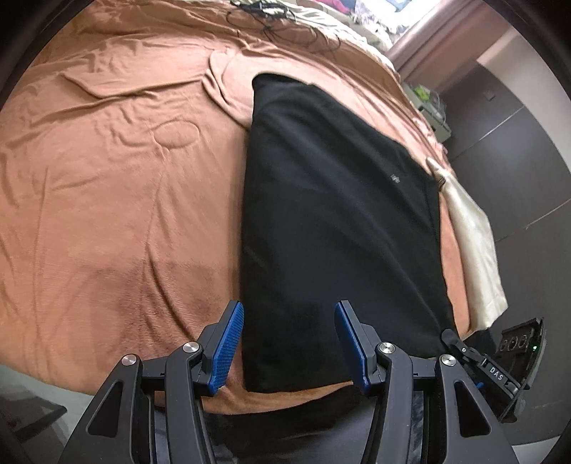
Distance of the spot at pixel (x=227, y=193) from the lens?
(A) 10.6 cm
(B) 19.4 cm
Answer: (B)
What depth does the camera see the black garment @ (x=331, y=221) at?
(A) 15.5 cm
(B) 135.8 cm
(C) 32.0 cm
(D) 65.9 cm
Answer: (A)
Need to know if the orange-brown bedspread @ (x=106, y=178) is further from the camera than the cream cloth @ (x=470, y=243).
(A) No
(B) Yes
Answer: (A)
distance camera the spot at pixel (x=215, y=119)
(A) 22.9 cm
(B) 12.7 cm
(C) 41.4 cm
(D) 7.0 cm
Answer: (A)
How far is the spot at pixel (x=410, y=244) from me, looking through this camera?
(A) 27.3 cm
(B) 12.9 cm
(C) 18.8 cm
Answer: (C)
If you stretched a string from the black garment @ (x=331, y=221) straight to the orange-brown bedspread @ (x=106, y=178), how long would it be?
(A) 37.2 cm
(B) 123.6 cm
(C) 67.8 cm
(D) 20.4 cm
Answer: (D)
